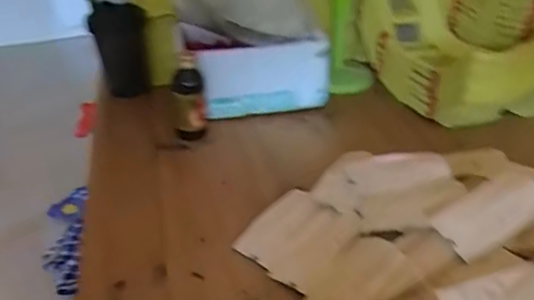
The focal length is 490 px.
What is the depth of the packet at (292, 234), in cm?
51.3
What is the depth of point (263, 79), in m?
0.710
